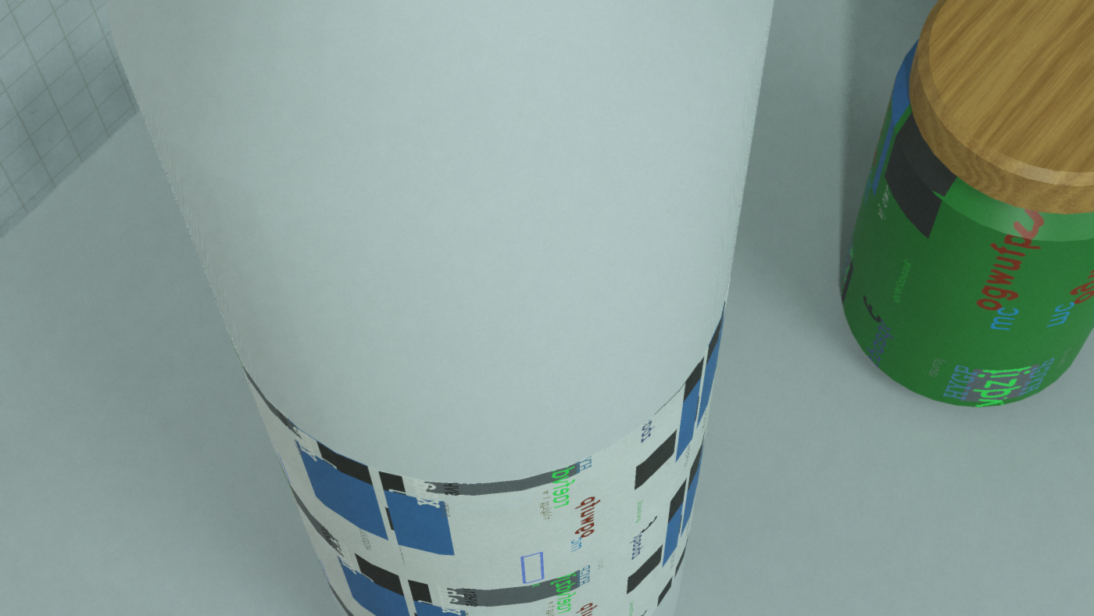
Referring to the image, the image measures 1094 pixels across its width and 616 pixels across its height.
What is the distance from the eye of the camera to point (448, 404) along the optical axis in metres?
0.240

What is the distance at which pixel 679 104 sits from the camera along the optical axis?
0.201 meters

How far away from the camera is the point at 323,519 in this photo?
0.312 metres

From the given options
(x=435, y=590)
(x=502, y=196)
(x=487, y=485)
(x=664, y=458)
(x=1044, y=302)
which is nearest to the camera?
(x=502, y=196)

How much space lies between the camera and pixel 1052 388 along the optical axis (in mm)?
443

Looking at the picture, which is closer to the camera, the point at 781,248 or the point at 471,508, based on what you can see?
the point at 471,508

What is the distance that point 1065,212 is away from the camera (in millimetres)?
355

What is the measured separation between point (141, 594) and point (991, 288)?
0.220m

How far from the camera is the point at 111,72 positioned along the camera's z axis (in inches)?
32.97

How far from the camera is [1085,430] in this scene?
1.435 ft

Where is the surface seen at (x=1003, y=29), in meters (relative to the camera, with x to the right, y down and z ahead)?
(0.099, -0.060, 0.363)

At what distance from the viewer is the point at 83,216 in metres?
0.474

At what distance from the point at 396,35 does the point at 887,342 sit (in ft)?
0.877

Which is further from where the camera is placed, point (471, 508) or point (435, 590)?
point (435, 590)

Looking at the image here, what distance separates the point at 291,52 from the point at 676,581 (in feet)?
0.744

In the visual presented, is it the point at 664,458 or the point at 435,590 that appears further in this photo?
the point at 435,590

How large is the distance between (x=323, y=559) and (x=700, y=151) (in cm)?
17.0

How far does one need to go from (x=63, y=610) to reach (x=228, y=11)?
267mm

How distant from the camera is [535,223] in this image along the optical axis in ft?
0.657

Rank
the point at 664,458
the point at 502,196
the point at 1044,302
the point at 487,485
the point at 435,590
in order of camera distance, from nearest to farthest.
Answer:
the point at 502,196 → the point at 487,485 → the point at 664,458 → the point at 435,590 → the point at 1044,302

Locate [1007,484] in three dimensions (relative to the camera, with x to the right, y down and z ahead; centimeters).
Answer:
(11.9, 4.5, 43.1)

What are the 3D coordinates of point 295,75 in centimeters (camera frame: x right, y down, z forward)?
(-2.9, -2.6, 19.0)

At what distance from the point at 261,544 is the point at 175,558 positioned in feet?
0.072
